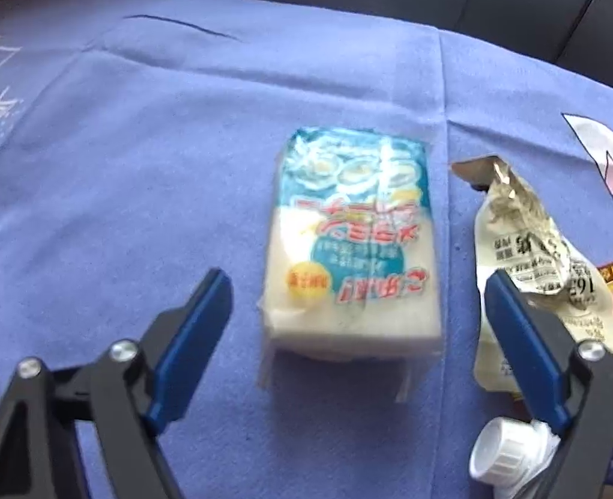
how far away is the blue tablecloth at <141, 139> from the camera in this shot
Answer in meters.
It's roughly 0.184 meters from the lens.
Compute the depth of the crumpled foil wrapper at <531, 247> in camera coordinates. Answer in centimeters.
Depth: 13.6 centimeters.
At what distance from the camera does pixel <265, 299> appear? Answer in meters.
It's about 0.119 meters away.
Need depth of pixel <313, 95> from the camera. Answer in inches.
About 8.2 inches.
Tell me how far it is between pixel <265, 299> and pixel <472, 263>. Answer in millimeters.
Looks like 105 millimeters.
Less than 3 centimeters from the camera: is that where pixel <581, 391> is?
No.
